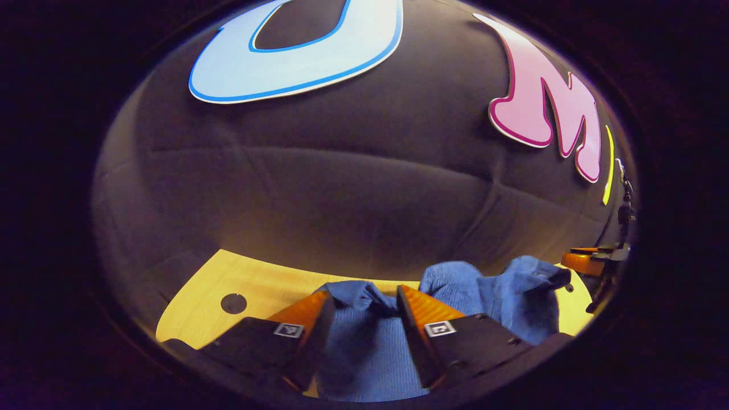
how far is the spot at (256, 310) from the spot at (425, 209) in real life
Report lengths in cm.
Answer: 37.3
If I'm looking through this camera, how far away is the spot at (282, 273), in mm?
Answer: 343
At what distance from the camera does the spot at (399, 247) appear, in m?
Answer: 0.282
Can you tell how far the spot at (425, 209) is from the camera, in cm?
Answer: 23.4
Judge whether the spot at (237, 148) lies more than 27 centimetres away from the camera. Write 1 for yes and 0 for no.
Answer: 0
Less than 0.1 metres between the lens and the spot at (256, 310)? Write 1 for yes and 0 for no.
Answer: 0
